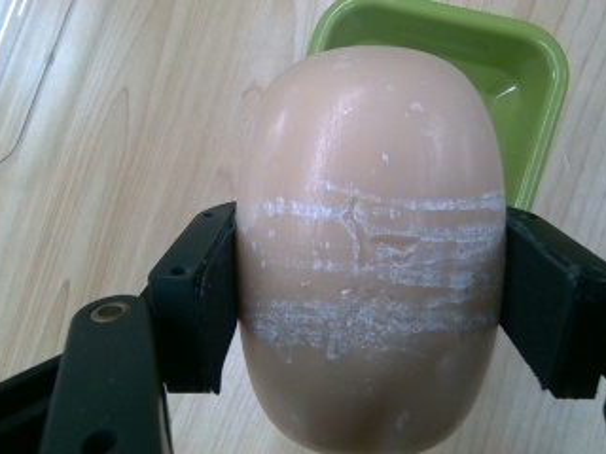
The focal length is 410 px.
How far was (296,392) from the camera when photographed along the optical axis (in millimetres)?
79

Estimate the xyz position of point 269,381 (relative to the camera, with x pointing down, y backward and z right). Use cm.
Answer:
(3.1, -8.2, -0.6)

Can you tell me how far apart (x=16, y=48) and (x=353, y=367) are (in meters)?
0.240

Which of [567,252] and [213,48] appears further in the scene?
[213,48]

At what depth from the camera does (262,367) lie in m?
0.082

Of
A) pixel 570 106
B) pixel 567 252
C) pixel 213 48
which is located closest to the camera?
pixel 567 252

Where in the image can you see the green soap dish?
(506,76)

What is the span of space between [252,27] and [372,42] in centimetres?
6.5

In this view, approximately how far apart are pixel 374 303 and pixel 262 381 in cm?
2.9

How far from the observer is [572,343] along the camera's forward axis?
6.7 cm

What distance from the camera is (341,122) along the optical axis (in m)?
0.073

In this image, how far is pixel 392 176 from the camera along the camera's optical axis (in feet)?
0.235

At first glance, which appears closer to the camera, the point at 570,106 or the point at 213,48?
the point at 570,106

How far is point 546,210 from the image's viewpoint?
168mm

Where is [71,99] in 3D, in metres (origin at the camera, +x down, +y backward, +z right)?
(-0.064, -0.209, -0.115)

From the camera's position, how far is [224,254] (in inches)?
3.21

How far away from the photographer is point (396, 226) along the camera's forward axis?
7.2 cm
